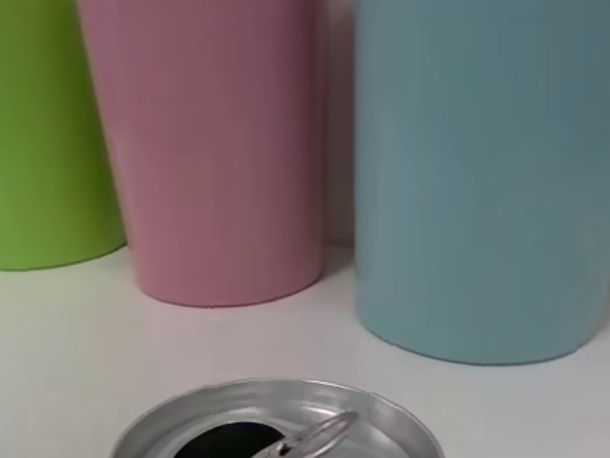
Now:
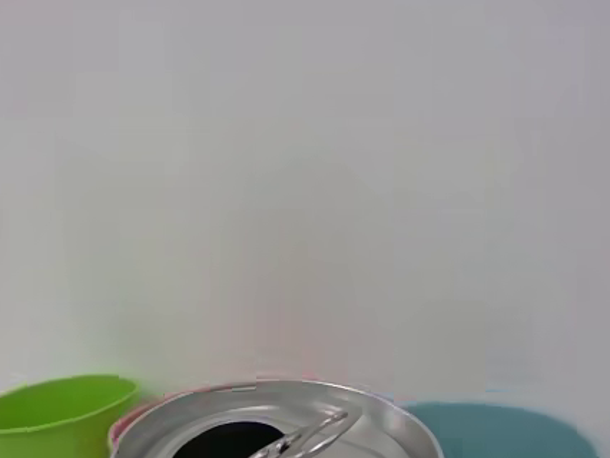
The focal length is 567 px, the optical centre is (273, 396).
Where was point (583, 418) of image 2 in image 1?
out of view
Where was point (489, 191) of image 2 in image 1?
out of view
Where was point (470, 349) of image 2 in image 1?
out of view
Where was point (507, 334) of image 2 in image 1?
out of view
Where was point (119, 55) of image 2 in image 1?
out of view
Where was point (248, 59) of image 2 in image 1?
out of view
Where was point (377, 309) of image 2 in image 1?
out of view
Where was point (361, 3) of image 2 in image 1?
out of view
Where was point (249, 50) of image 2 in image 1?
out of view
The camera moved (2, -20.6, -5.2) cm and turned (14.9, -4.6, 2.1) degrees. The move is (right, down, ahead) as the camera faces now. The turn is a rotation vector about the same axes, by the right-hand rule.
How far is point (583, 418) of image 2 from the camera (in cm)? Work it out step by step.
Match in image 1: out of view, so can't triangulate
Depth by eye ≈ 37.7 cm
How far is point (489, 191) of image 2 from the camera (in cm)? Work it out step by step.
Match in image 1: out of view, so can't triangulate
Depth by eye ≈ 36.6 cm
